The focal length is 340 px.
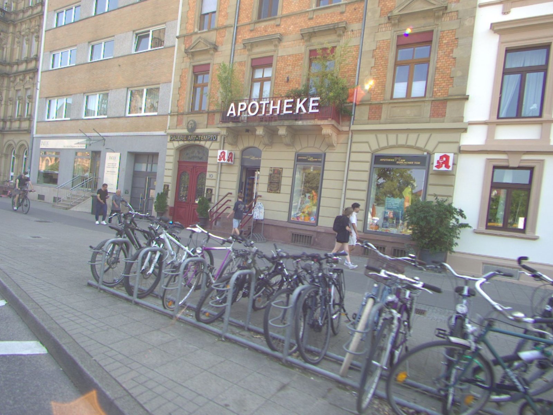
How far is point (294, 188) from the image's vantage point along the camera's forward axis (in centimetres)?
1382

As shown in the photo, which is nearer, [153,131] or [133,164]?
[153,131]

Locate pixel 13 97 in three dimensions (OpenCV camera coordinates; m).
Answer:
(-20.29, -8.19, 25.33)

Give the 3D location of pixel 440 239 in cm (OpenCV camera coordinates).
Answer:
(492, 92, 1055)

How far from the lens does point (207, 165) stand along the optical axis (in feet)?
53.1

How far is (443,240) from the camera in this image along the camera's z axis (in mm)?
10374

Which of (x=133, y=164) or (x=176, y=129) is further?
(x=133, y=164)

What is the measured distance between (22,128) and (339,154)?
964 inches

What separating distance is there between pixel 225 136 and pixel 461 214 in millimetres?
9248

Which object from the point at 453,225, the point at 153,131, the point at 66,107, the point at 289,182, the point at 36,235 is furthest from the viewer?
the point at 66,107

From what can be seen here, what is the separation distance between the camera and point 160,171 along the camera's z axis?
17.4 m

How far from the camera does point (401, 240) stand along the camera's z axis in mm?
11699

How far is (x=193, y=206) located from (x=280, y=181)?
4946mm

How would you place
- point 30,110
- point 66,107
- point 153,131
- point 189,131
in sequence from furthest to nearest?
1. point 30,110
2. point 66,107
3. point 153,131
4. point 189,131

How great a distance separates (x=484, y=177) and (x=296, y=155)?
6.35 metres

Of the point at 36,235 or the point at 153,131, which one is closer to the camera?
the point at 36,235

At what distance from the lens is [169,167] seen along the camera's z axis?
1685 centimetres

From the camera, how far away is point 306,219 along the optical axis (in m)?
13.8

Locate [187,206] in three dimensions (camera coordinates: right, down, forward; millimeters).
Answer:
(-4431, -57, 16637)

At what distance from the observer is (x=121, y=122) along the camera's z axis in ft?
62.5

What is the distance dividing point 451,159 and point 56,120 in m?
23.9

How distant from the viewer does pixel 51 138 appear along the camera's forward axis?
885 inches

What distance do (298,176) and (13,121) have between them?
24292mm
